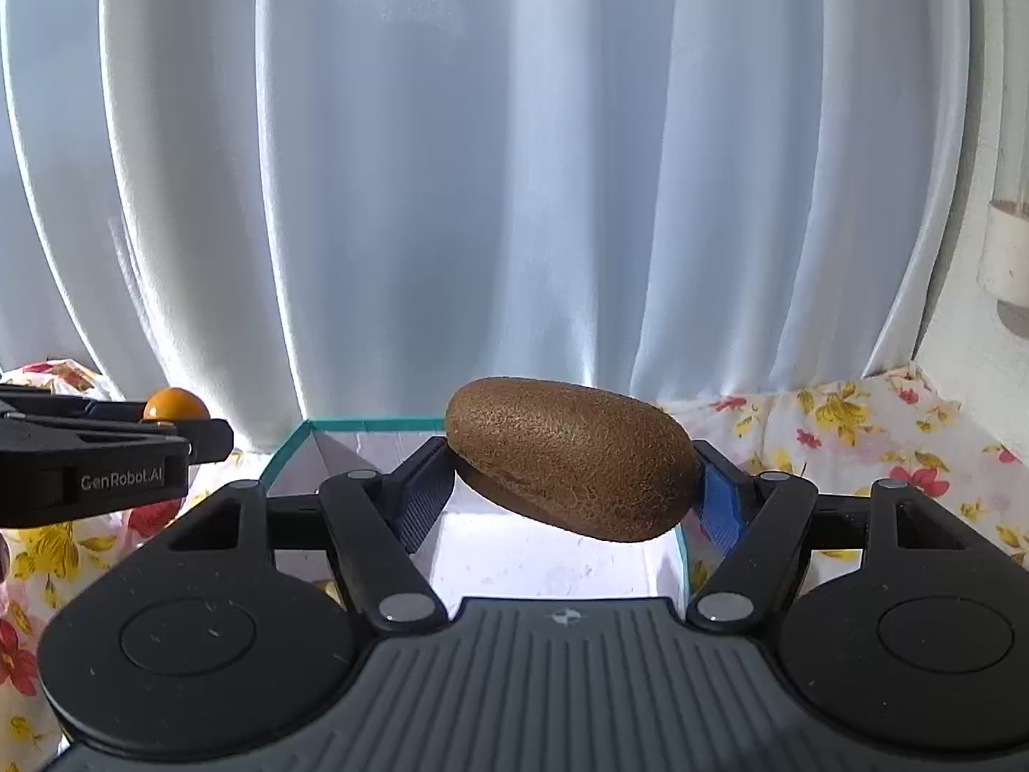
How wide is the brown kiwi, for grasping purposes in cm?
3 centimeters
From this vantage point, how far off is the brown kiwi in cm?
11 centimeters
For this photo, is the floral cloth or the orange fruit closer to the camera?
the orange fruit
